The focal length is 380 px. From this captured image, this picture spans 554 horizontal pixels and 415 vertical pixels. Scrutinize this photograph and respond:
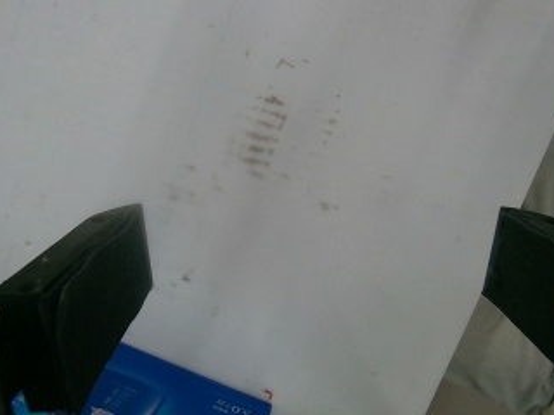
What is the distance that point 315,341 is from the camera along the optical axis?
35.1cm

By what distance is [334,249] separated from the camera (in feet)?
1.122

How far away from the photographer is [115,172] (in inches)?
13.60

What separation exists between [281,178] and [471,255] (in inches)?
7.29

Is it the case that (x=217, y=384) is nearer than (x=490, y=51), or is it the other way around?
(x=490, y=51)

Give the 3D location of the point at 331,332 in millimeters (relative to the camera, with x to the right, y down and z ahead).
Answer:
(51, 117, 350)

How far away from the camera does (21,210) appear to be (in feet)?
1.161

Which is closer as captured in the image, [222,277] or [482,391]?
[222,277]

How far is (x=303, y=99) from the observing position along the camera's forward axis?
33.1 cm

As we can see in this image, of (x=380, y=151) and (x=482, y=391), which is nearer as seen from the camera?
(x=380, y=151)

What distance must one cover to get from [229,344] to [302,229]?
13.0cm

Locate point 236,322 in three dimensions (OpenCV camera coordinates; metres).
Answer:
(-0.038, 0.108, 0.353)

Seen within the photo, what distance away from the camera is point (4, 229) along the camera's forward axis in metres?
0.357

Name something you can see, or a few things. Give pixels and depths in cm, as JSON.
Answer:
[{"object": "blue box", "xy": [173, 398], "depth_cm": 32.0}]

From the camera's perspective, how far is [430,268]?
0.339 metres

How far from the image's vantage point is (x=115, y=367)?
32.6 centimetres

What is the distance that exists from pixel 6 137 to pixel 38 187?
55 millimetres

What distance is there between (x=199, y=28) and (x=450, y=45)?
0.218m
